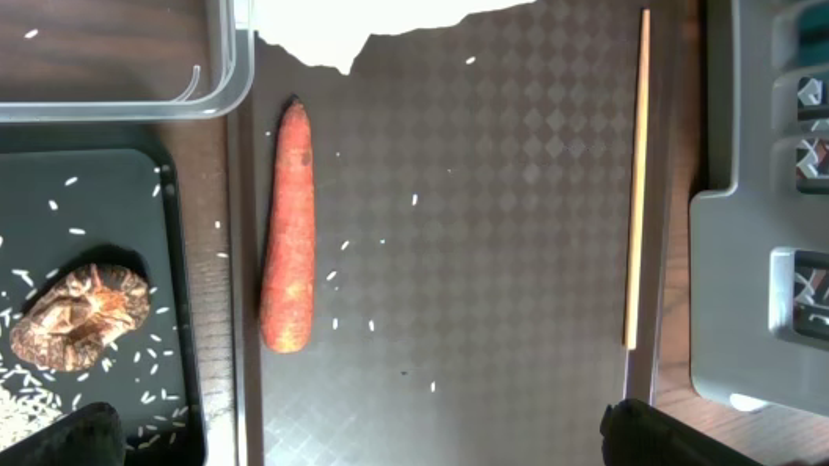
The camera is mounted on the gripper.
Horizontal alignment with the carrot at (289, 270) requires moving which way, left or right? Left
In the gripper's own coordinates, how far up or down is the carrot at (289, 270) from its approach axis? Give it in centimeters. 6.0 centimeters down
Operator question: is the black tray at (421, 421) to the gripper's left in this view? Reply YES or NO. NO
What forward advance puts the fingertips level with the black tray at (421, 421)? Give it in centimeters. 18.1 centimeters
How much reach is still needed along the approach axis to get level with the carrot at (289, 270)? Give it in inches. 6.8 inches
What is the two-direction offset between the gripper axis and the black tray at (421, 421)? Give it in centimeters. 3.6 centimeters right; 17.8 centimeters down
